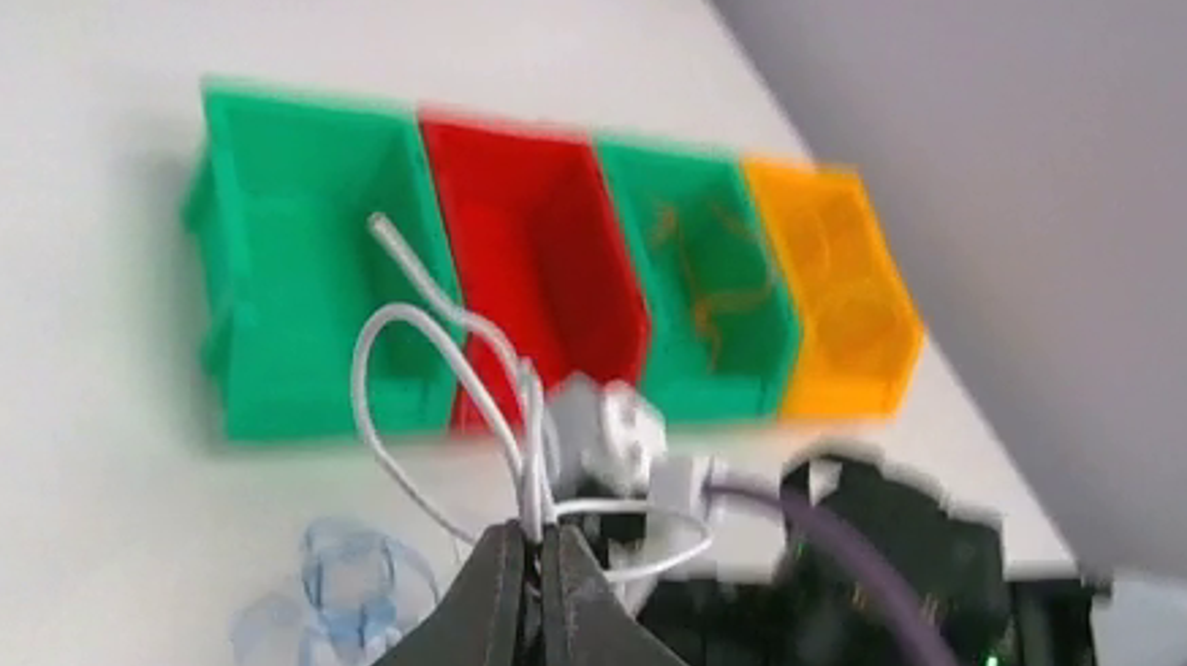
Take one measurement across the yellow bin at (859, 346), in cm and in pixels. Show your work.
True size ~ 18.2 cm
Edge pixels: (820, 169), (858, 416)
Size in the image = sqrt((858 - 820)**2 + (416 - 169)**2) = 250 px
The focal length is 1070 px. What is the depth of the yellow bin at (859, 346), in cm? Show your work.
Distance = focal length * true size / size in the image = 1070 * 18.2 / 250 = 77.9 cm
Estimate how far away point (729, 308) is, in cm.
71.8
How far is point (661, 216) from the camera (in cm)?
74.6
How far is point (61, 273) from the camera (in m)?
0.546
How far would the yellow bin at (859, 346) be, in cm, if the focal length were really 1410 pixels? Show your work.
Distance = focal length * true size / size in the image = 1410 * 18.2 / 250 = 102.6 cm
